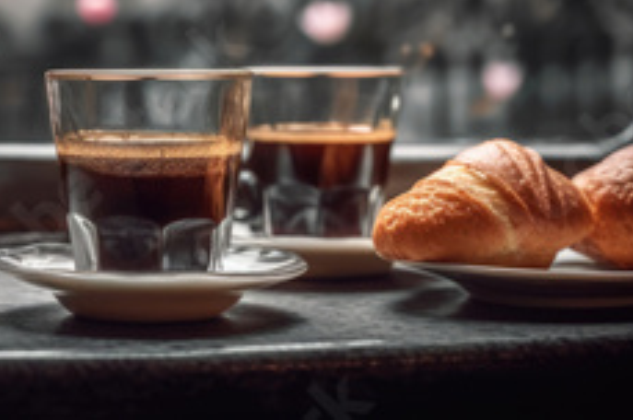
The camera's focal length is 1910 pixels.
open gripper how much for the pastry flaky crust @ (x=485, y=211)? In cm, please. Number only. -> 4.8
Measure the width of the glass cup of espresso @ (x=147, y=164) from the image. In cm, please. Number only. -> 8.2
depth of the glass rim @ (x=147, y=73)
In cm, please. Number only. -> 78.0
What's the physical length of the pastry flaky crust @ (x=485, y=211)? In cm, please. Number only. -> 8.6
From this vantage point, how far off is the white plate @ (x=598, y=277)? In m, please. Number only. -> 0.753
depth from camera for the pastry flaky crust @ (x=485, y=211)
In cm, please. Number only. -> 76.9
